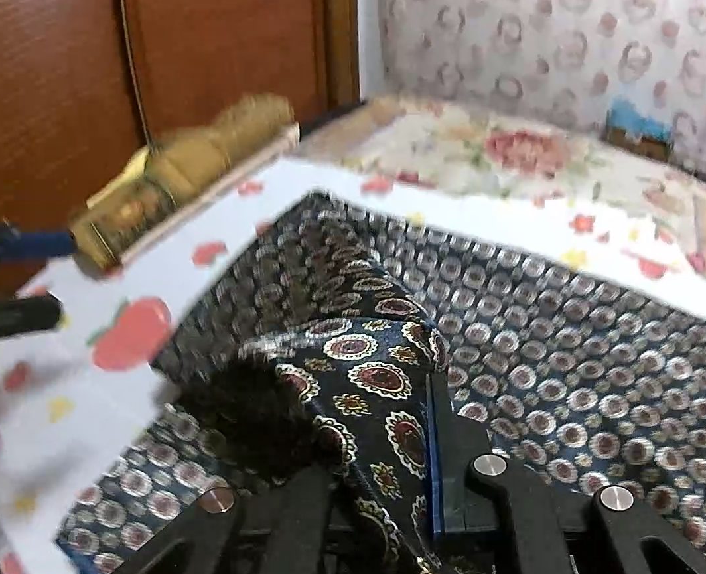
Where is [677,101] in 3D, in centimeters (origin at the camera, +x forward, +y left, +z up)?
(126.0, -143.7, 85.8)

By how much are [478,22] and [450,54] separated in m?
0.23

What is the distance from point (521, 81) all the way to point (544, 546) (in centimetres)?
208.8

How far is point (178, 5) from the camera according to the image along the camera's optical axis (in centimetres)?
80.4

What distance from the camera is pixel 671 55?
115.9 cm

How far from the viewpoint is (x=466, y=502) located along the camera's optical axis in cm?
7.0

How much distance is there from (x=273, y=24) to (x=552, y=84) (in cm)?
132.0

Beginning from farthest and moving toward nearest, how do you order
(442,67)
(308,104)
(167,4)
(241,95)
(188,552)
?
(442,67) > (308,104) > (241,95) > (167,4) > (188,552)

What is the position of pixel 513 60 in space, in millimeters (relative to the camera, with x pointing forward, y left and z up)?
(1639, -748, 1107)

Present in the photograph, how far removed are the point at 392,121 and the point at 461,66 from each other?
2.966ft

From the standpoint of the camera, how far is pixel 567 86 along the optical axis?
1.56 m

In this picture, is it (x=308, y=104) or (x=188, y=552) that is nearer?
(x=188, y=552)

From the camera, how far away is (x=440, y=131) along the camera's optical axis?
1198 millimetres

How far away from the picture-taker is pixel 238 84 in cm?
110.2

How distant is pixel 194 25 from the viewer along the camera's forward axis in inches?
34.46

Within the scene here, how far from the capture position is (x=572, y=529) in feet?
0.19

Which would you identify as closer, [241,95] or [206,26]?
[206,26]

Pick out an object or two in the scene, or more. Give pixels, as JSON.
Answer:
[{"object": "garment", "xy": [584, 360]}]
